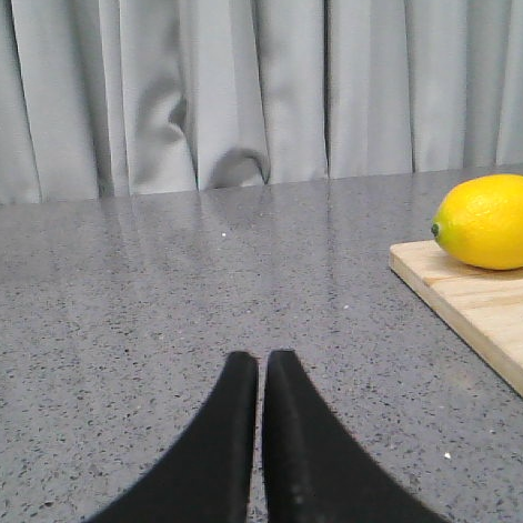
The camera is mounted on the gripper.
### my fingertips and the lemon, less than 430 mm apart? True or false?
True.

